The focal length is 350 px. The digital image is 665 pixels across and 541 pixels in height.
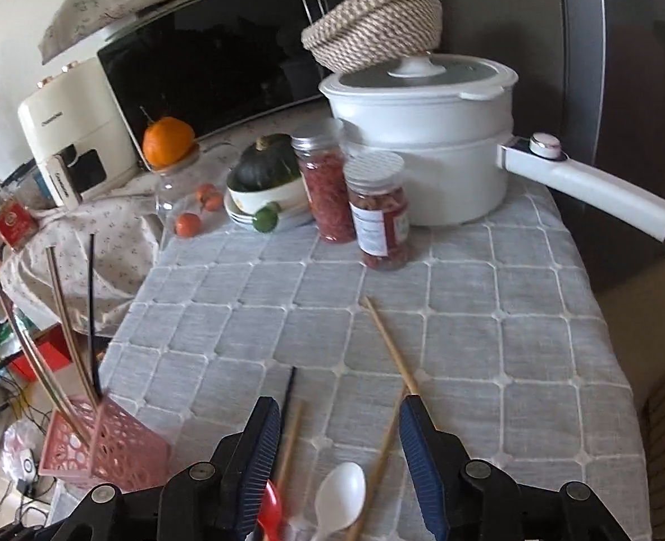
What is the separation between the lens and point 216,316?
0.385 meters

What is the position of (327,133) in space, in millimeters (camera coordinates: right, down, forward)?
(-6, -143, 341)

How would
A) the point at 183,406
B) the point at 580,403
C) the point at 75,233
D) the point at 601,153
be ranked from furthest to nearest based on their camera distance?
the point at 75,233 > the point at 601,153 > the point at 183,406 > the point at 580,403

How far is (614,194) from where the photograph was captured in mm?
250

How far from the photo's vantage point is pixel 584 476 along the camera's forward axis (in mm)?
173

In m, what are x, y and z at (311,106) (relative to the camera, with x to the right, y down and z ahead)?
(-0.039, -0.300, 0.579)

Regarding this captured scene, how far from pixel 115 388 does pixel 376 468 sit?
0.317m

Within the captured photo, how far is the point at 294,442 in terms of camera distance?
0.258 meters

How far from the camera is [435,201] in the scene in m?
0.369

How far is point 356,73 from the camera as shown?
38.1 centimetres

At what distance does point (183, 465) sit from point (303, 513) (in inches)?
4.88

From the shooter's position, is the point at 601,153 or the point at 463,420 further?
the point at 601,153

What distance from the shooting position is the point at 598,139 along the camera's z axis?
34.1 cm

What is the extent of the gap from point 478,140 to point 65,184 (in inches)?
25.89

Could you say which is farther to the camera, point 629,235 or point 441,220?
point 629,235

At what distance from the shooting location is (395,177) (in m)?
0.306

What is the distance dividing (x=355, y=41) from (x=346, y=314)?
29.4 cm

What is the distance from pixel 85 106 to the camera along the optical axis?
0.476 meters

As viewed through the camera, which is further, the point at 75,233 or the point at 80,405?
the point at 75,233

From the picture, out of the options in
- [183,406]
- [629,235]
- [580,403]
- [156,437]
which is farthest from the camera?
[629,235]

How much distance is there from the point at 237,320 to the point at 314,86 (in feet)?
1.376

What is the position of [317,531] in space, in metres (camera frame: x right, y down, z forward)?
(-0.012, 0.187, 0.199)

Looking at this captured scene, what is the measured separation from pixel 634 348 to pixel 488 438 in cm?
58.1
